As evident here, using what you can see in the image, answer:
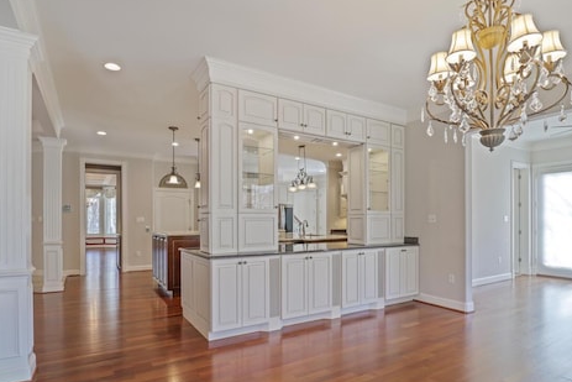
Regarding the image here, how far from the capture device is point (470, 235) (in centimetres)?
453

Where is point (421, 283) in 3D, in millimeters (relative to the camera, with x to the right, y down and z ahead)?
(2053, 1412, 5032)

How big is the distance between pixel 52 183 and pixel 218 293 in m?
4.30

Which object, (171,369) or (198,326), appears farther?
(198,326)

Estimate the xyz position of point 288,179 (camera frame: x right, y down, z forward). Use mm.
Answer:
(89, -357, 12117)

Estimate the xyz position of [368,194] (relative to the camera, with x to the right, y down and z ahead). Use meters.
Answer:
(1.19, 0.07, 4.86)

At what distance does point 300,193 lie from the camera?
12.4 metres

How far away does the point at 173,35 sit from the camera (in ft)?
10.3

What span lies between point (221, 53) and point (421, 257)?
3.91 metres

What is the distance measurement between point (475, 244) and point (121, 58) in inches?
253

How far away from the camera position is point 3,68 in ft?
8.62

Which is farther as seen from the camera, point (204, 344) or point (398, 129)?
point (398, 129)

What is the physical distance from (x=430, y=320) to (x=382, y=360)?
1.48 meters

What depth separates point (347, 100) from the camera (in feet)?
15.2

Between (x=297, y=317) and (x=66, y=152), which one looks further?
(x=66, y=152)

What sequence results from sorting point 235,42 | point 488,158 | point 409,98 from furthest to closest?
1. point 488,158
2. point 409,98
3. point 235,42

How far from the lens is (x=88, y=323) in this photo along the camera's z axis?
3.92 meters

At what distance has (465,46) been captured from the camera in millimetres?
2311

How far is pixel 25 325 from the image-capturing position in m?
2.54

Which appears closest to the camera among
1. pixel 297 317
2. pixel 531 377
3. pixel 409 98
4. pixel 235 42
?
pixel 531 377

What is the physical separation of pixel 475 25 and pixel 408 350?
2.74 metres

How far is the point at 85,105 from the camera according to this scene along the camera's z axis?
194 inches

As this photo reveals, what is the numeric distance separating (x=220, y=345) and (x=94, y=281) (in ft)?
15.3
